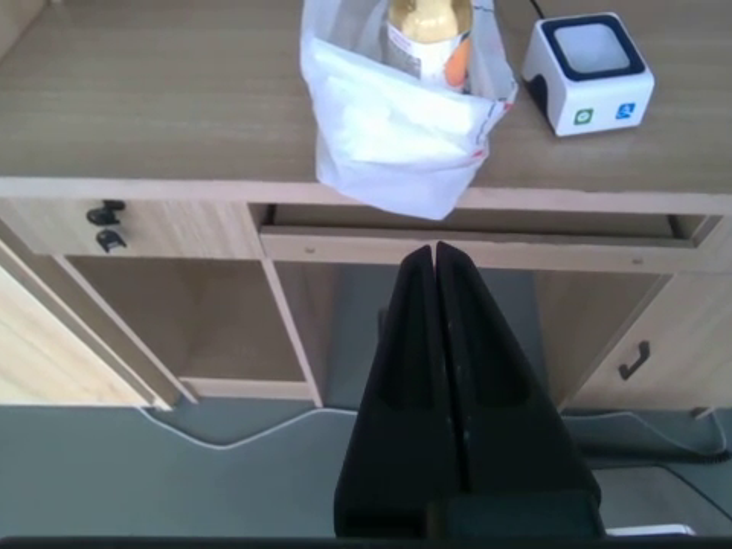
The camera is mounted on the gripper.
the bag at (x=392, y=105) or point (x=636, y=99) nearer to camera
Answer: the bag at (x=392, y=105)
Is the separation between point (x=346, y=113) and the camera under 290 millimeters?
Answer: no
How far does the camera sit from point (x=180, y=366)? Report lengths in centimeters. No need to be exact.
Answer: roughly 105 centimeters
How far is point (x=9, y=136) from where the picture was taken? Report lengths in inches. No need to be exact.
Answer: roughly 22 inches
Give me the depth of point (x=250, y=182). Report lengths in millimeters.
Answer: roughly 508 millimeters
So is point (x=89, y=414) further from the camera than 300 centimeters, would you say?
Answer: no
